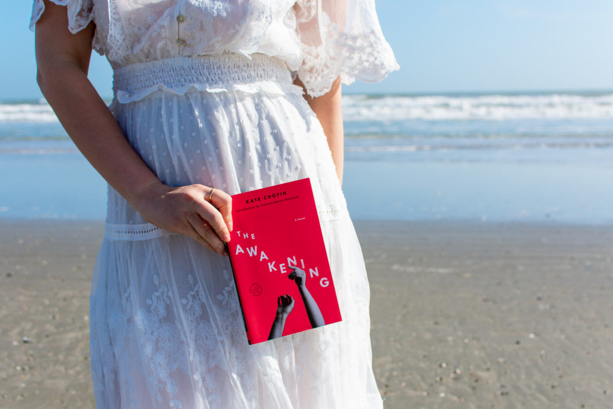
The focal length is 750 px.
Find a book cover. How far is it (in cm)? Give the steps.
Location: (281, 261)
Edges: (271, 187), (290, 333)
Size in pixels = √((290 - 271)² + (333 - 187)²) = 147 px
Actual size ≈ 19.5 cm
Distance from the camera = focal length × actual size / size in pixels = 750 × 19.5 / 147 = 99.5 cm
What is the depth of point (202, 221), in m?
0.942
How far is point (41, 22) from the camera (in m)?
1.004
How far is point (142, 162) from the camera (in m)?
0.997
